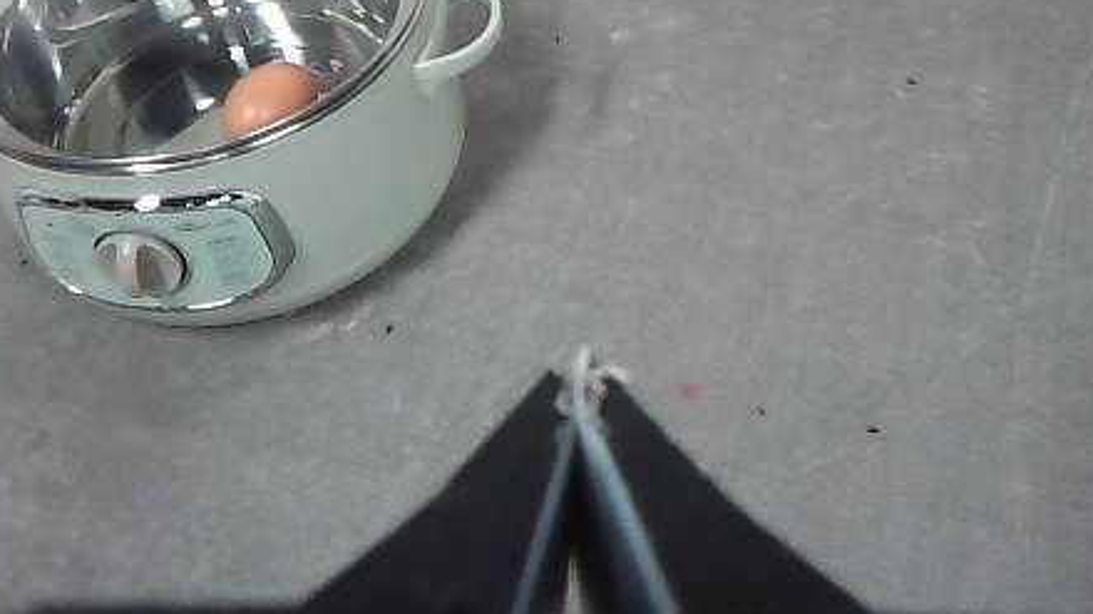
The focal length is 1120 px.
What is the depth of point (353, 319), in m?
0.579
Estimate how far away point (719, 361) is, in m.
0.552
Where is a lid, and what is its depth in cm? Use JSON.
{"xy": [98, 36], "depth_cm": 59.5}
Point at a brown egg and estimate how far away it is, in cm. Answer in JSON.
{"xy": [274, 90], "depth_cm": 59.0}
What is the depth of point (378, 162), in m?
0.530
